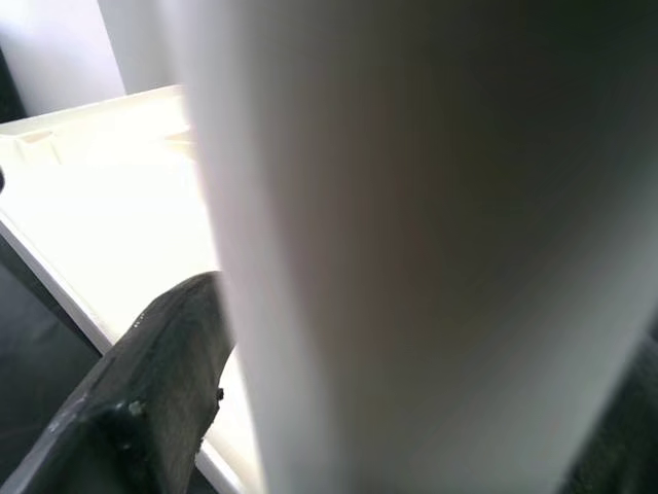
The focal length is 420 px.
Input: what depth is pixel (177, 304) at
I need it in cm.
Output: I'd say 7.0 centimetres.
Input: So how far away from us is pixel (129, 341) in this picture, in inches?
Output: About 3.0 inches from the camera.
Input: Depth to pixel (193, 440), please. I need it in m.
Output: It's about 0.074 metres away.
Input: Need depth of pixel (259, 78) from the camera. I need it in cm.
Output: The depth is 9.2 centimetres.
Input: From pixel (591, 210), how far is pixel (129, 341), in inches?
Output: My estimate is 3.2 inches.
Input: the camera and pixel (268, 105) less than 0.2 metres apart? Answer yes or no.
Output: Yes.
